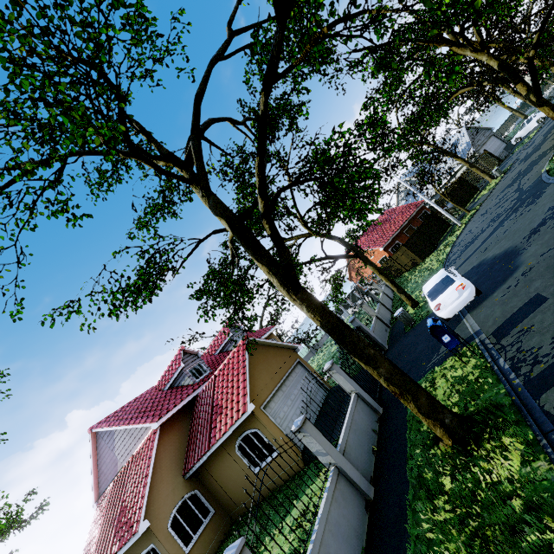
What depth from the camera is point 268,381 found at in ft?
46.8

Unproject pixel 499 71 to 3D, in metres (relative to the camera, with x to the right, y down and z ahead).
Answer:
(12.23, -11.28, 15.20)

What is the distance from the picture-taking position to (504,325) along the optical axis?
26.3 ft

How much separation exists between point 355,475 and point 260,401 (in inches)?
259

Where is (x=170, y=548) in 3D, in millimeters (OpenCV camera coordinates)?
(-4564, 11680, 11922)

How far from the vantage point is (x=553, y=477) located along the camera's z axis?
410 centimetres

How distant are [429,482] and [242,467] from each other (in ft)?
33.6

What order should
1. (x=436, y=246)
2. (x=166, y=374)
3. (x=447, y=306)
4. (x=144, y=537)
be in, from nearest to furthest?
(x=447, y=306) → (x=144, y=537) → (x=166, y=374) → (x=436, y=246)

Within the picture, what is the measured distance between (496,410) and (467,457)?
3.96ft

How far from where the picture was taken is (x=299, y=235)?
19.9m

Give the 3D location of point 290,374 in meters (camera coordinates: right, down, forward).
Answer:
(0.77, 5.58, 15.87)

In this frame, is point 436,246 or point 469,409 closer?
point 469,409

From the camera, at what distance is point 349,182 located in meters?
8.29

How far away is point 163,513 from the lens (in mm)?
12648

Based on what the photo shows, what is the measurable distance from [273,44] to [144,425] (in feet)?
58.1

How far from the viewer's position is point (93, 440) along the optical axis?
17922 mm

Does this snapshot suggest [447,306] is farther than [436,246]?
No

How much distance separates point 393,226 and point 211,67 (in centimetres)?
3192

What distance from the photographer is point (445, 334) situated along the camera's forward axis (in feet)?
26.5

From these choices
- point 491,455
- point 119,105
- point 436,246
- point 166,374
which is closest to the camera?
point 491,455

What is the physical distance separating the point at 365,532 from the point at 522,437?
3.90 m

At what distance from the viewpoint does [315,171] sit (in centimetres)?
796

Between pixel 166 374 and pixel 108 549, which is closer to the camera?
pixel 108 549
